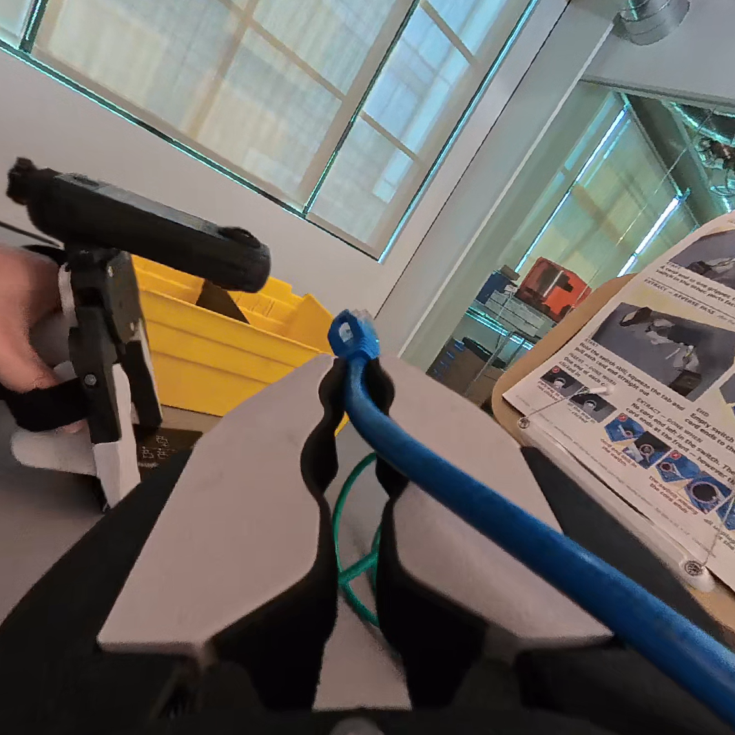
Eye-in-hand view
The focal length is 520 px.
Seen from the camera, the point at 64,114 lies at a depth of 239 centimeters.
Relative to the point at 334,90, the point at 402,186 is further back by 58 centimeters.
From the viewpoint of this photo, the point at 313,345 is 66 centimeters away.
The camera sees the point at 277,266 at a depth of 334 centimeters.
